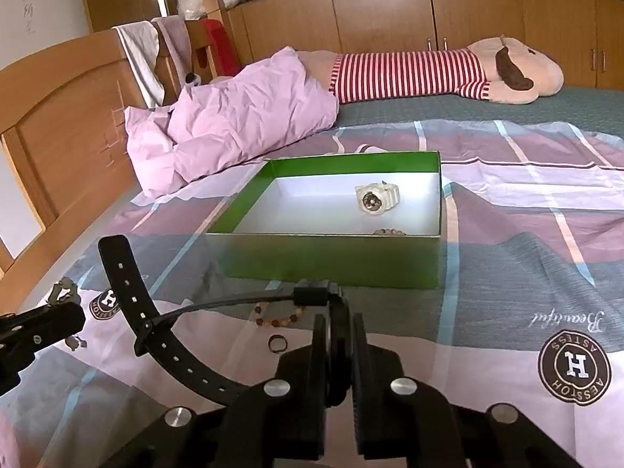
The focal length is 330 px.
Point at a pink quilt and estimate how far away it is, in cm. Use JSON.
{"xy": [222, 124], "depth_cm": 69.5}
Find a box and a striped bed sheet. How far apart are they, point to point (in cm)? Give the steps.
Box: pixel (296, 222), depth ≈ 49.0 cm
Striped bed sheet: pixel (564, 231), depth ≈ 36.3 cm
Offset across the image ≈ 36.6 cm
Depth offset = 49.0 - 36.3 = 12.7 cm
Straight-line distance = sqrt(offset across the image^2 + depth offset^2) = sqrt(36.6^2 + 12.7^2) = 38.7 cm
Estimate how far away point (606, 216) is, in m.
0.366
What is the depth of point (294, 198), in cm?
54.2
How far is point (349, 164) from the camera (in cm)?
49.1
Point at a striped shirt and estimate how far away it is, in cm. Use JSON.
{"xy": [420, 73], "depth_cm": 94.9}
